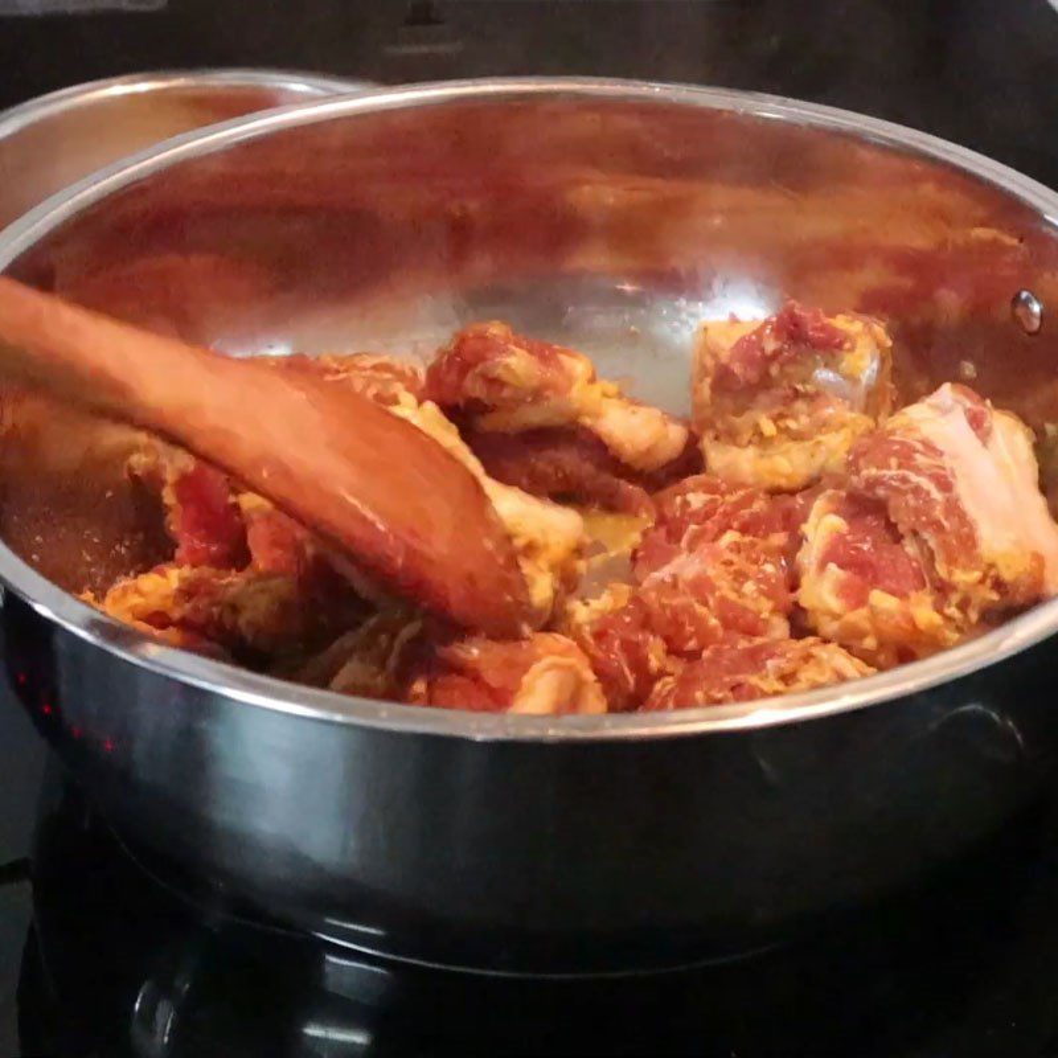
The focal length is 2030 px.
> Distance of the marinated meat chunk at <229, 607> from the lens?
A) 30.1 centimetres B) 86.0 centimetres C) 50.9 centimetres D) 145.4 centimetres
C
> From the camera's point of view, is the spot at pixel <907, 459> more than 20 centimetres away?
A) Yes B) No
A
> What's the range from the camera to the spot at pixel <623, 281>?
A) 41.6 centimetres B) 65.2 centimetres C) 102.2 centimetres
B
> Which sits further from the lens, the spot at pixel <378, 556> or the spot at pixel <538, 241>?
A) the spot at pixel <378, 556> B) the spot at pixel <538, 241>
B
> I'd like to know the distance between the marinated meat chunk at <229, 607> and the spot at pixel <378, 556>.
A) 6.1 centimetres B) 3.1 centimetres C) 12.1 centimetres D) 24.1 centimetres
A
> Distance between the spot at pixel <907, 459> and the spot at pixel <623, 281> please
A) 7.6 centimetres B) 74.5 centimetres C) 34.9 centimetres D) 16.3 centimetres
D
